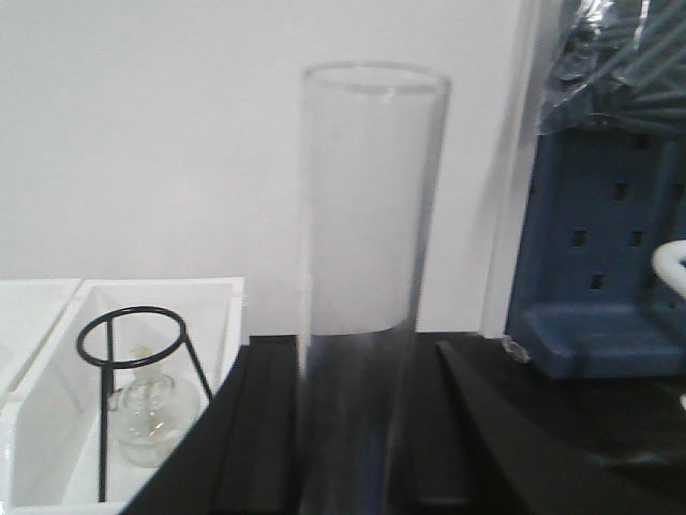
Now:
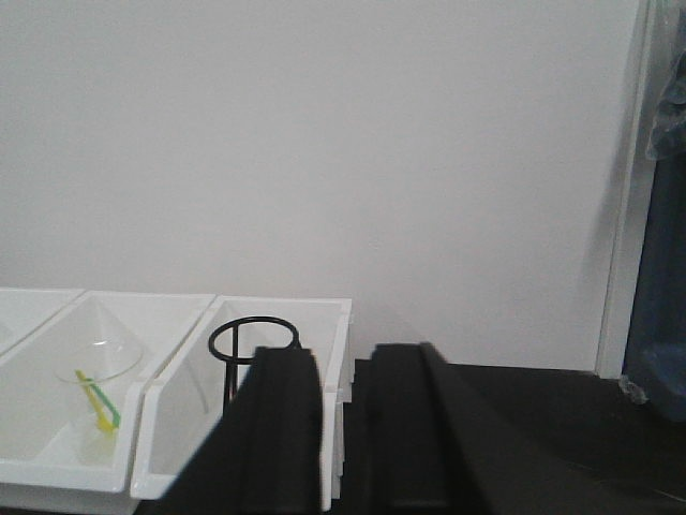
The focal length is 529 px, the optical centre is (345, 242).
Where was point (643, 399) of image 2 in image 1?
[526, 358]
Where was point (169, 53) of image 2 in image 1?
out of view
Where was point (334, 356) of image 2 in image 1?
[229, 348]
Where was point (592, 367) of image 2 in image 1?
[477, 328]
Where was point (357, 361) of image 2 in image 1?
[251, 338]
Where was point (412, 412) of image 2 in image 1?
on the gripper
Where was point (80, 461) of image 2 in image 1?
out of view
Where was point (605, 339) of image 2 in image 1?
[488, 304]
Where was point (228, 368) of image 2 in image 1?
[104, 373]
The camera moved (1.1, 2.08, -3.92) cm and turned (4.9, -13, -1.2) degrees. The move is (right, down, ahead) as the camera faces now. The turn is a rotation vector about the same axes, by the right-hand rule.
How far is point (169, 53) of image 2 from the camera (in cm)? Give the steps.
Same point in image 1: out of view, so can't triangulate
Estimated depth ≈ 59.5 cm
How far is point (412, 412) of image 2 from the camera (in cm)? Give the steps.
Same point in image 1: it moves with the camera, so can't triangulate
Estimated depth ≈ 9.0 cm
